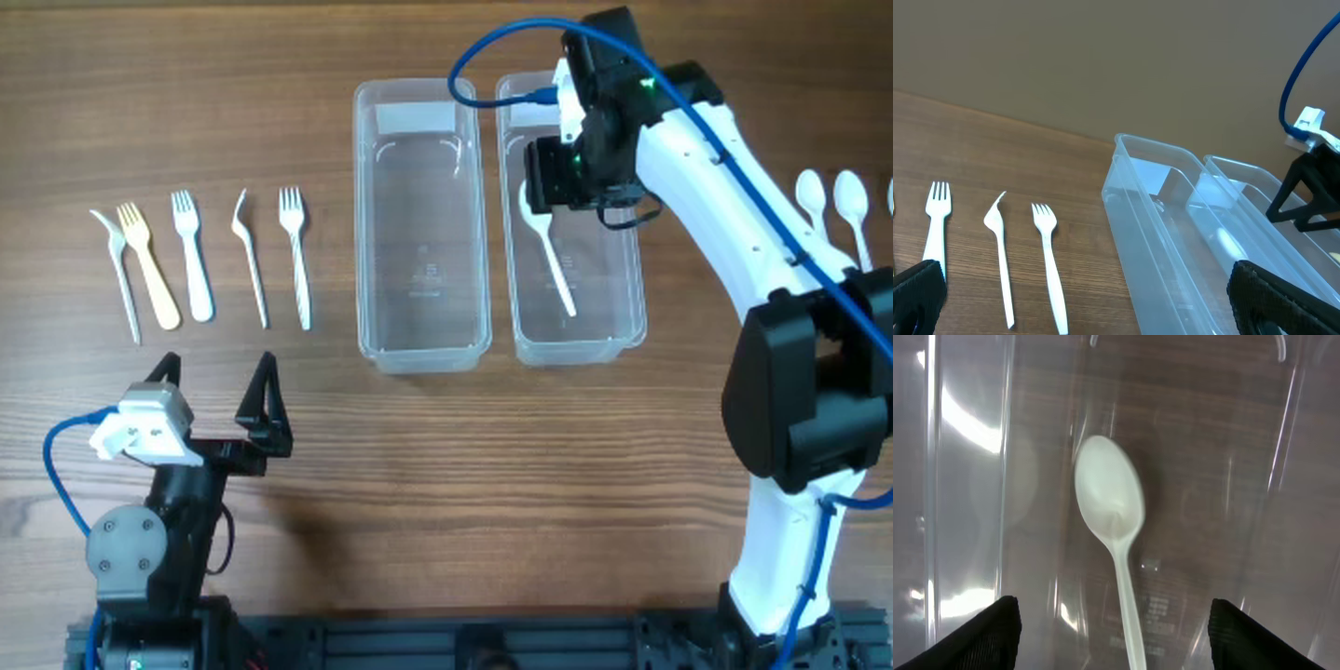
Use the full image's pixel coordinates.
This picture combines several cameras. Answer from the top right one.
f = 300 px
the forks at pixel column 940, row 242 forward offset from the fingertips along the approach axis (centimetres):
16.6
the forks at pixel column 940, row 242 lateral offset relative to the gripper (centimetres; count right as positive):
-14.8
